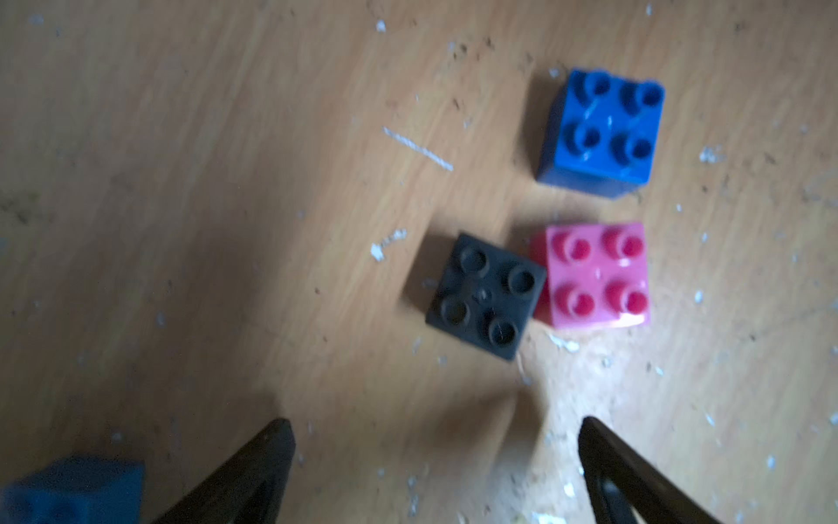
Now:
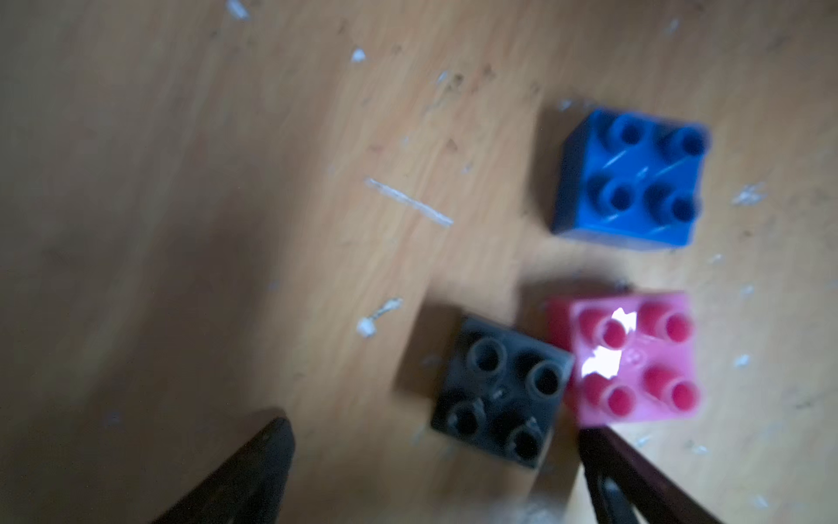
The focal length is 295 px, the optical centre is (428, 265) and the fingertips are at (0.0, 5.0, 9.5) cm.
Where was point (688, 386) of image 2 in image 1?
[639, 295]
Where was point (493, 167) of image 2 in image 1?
[490, 123]
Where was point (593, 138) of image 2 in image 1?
[570, 92]
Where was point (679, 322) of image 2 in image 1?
[634, 243]
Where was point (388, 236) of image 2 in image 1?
[399, 177]
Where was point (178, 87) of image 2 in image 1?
[230, 47]
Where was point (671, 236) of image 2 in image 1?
[631, 174]
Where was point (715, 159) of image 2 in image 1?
[680, 124]
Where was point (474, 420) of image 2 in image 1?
[462, 310]
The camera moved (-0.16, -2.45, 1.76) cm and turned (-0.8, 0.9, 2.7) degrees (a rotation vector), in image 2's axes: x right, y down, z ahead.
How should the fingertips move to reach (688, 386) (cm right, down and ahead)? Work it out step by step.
In image 1: (639, 295)
Lens distortion: small
Corrected for the turn = (639, 295) rotated by (0.8, -0.9, -2.7) degrees = (633, 281)
Parallax in y = 281 - 386 = -105 px
Pixels from centre = 281 - 265 = 16 px
Depth = (focal length * move down - pixels from centre * move ahead) / parallax = (295 * (-2.45) - 16 * 1.76) / (-105) = (-722.75 - 28.16) / (-105) = -750.91 / (-105) = 7.2 cm
Right of the camera = (x - centre x) * depth / focal length = (688 - 428) * 7.2 / 295 = 6.3 cm
Down from the camera = (y - centre y) * depth / focal length = (386 - 265) * 7.2 / 295 = 3.0 cm
Offset = (right, down, depth) - fingertips = (6.3, 3.0, 7.2) - (0.0, 5.0, 9.5) = (6.3, -2.0, -2.3) cm
Between the fingers? no
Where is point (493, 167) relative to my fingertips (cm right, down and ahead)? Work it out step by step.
In image 1: (490, 123)
Lens distortion: small
Corrected for the turn = (490, 123) rotated by (0.8, -0.9, -2.7) degrees = (479, 116)
Parallax in y = 116 - 167 = -51 px
Pixels from centre = 116 - 265 = -149 px
Depth = (focal length * move down - pixels from centre * move ahead) / parallax = (295 * (-2.45) - (-149) * 1.76) / (-51) = (-722.75 - (-262.24)) / (-51) = -460.51 / (-51) = 9.0 cm
Right of the camera ~ 2.0 cm
Down from the camera ~ -2.8 cm
Offset = (right, down, depth) - fingertips = (2.0, -2.8, 9.0) - (0.0, 5.0, 9.5) = (2.0, -7.8, -0.5) cm
Between the fingers? no
